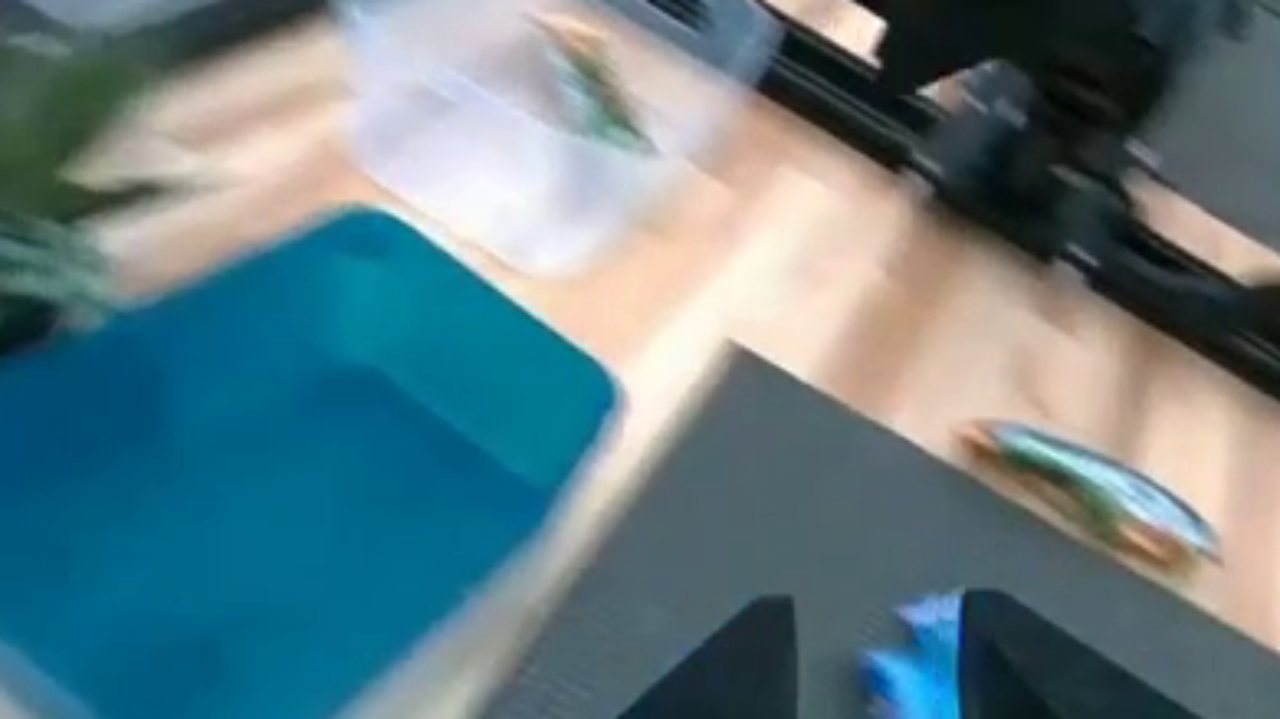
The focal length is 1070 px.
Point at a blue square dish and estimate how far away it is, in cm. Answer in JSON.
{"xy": [185, 517], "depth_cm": 35.1}
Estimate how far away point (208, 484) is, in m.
0.361
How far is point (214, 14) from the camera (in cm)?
50.5
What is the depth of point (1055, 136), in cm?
62.5
